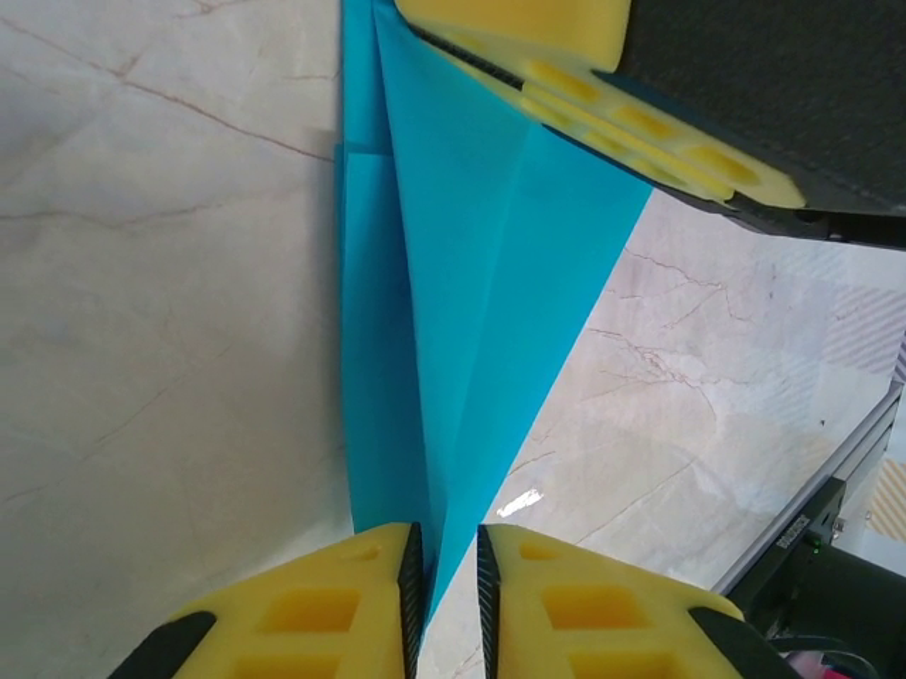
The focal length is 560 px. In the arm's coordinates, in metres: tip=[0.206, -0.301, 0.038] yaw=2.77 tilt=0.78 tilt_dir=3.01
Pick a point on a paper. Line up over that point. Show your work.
Paper: pixel (469, 311)
Where the gripper would land: (420, 532)
Gap right in the image: about 0.022 m
Gap up in the image: about 0.034 m
Image right, in the arm's axes = (cos(yaw), sin(yaw)) = (cos(2.77), sin(2.77)) = (-0.932, 0.363)
Image up, in the arm's axes = (-sin(yaw), cos(yaw)) = (-0.363, -0.932)
Move = gap right * image right + gap up * image up = 0.022 * (-0.932, 0.363) + 0.034 * (-0.363, -0.932) = (-0.033, -0.024) m
Target = tip + move = (0.206, -0.301) + (-0.033, -0.024) = (0.173, -0.325) m
Length of the move = sqrt((-0.033)^2 + (-0.024)^2) = 0.041 m
Lined up to begin with (within 0.02 m)? 0.041 >= 0.02, so no
